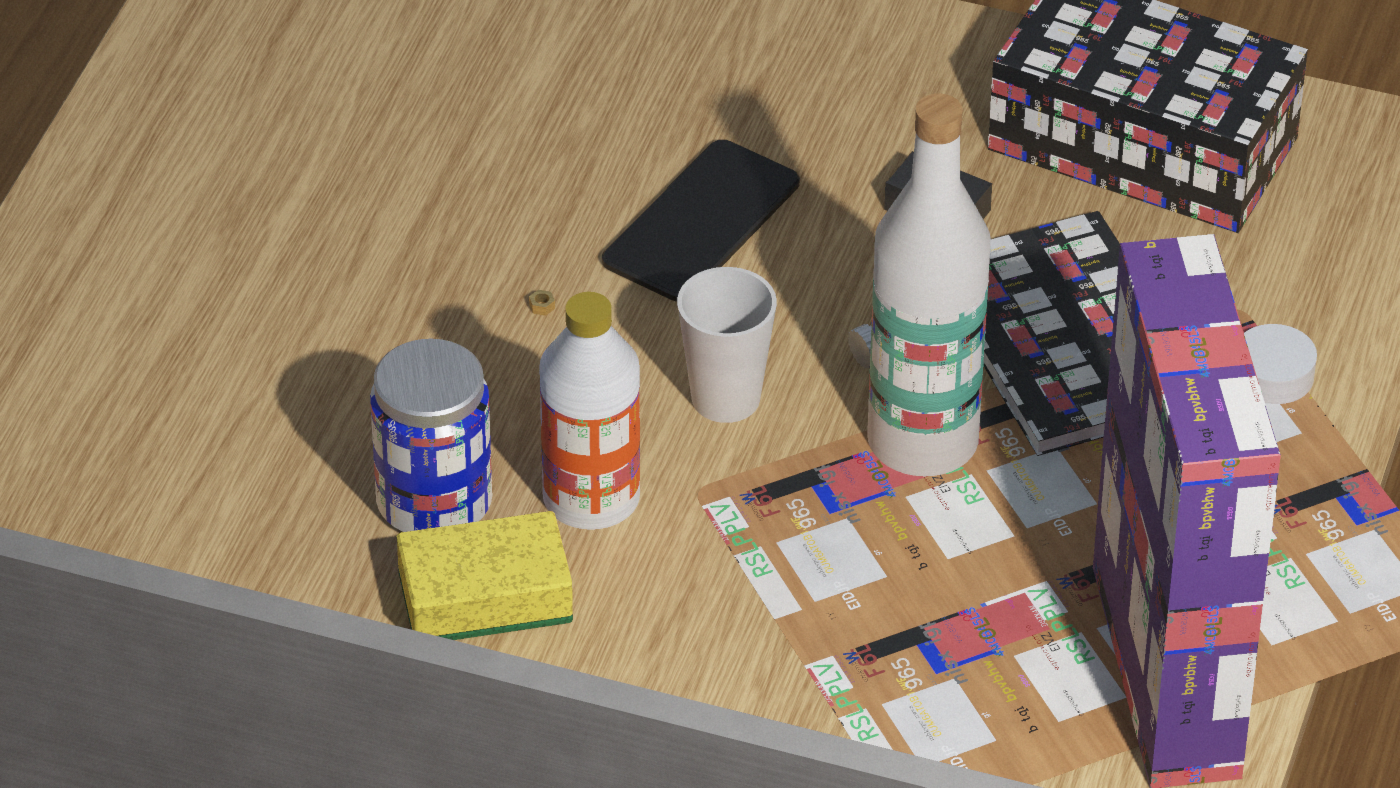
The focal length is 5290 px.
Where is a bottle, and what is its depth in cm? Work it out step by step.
Position in the image: (590, 419)
Edges: (540, 410), (639, 410)
Size in pixels = 639 − 540 = 99 px
True size ≈ 6.5 cm
Distance from the camera = focal length × true size ÷ size in pixels = 5290 × 6.5 ÷ 99 = 347.3 cm
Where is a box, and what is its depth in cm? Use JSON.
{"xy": [1184, 509], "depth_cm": 320.0}
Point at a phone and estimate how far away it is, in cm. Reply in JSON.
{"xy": [700, 218], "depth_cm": 374.4}
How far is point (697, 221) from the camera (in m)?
3.742
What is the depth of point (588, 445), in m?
3.486
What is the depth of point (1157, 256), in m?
3.297
